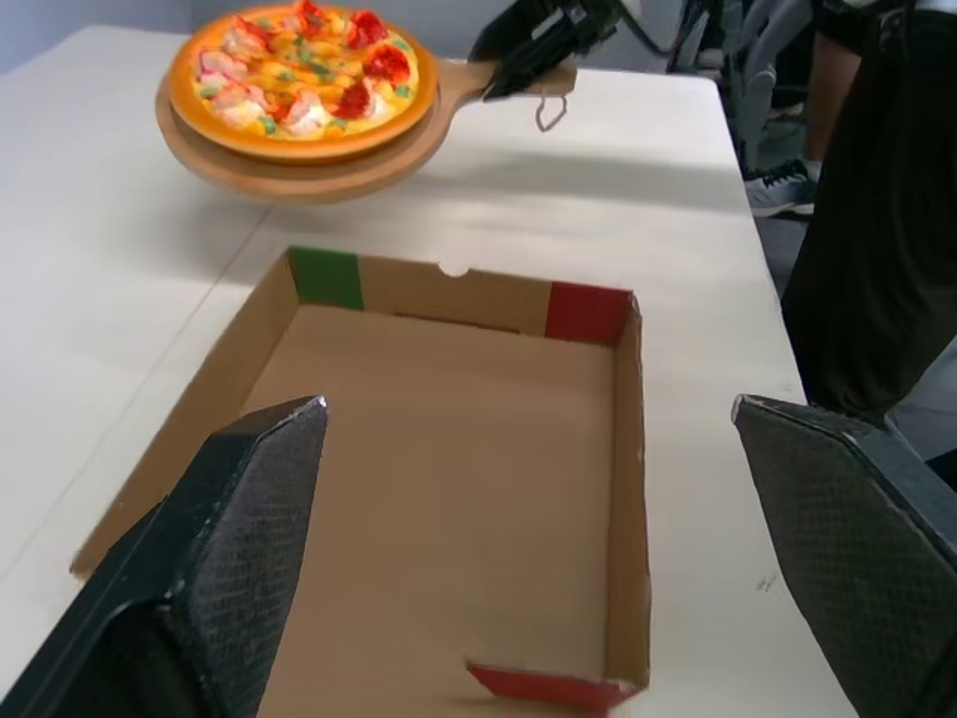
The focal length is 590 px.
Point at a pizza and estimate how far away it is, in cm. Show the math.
Position in the image: (307, 71)
Opposite edges: (190, 71), (419, 71)
Span in the image = 419 − 190 = 229 px
Physical span ≈ 13.9 cm
Distance from the camera = focal length × physical span ÷ span in the image = 590 × 13.9 ÷ 229 = 35.8 cm
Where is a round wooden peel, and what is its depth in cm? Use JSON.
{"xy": [364, 175], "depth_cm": 34.5}
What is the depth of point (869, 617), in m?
0.07
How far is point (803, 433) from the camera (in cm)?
7.9
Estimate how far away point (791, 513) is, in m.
0.08
